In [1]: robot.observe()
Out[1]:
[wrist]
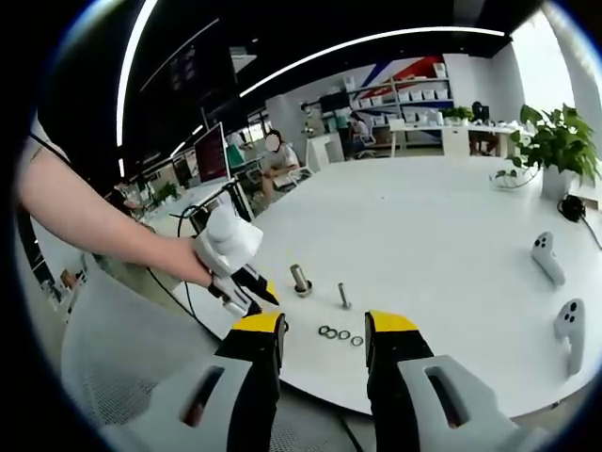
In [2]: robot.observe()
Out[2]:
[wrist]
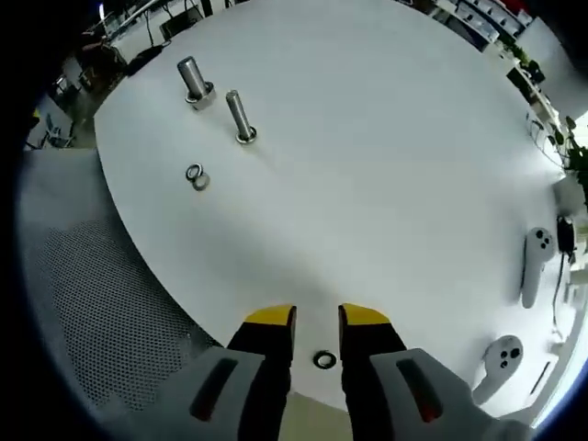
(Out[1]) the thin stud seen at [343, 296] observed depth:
0.30 m
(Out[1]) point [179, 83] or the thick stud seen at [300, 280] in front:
the thick stud seen at [300, 280]
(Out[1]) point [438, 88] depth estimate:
3.42 m
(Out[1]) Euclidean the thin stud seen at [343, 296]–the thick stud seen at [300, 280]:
0.09 m
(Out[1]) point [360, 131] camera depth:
4.17 m
